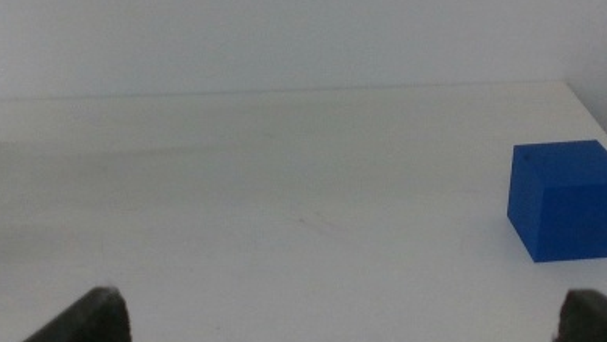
(1) For this image, is the camera closer to the surface at (578, 216) or not, when compared with the surface at (200, 50)? Yes or no?
Solution: yes
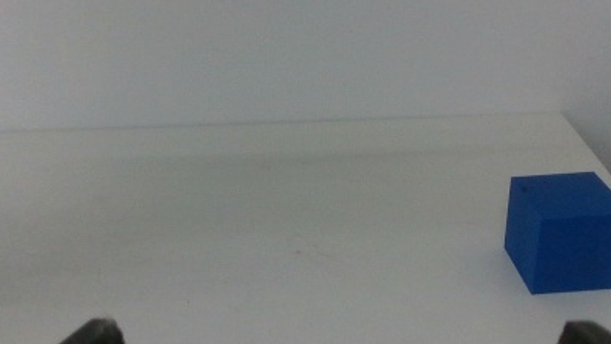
(2) For this image, is the camera closer to the blue cube at (566, 232) or not, when compared with the surface at (122, 238)? Yes or no?
Solution: yes
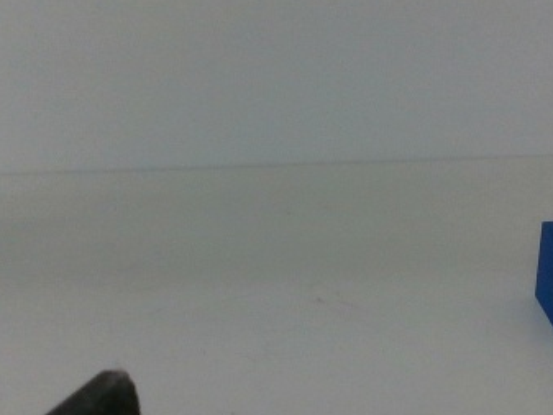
(3) For this image, is the camera closer to the surface at (337, 315) or not, when compared with the surface at (207, 20)? Yes or no?
Solution: yes
